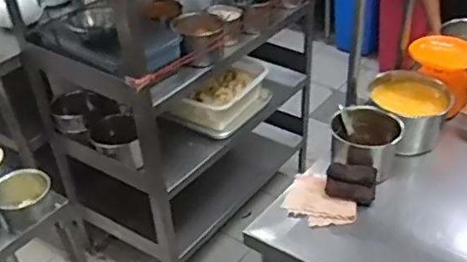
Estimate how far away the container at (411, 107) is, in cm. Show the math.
Edge pixels: (410, 71), (410, 157)
Real size: about 20.2 cm
Size in pixels = 157 - 71 = 86 px
Focal length: about 560 px
Depth = focal length * real size / size in pixels = 560 * 20.2 / 86 = 131.5 cm
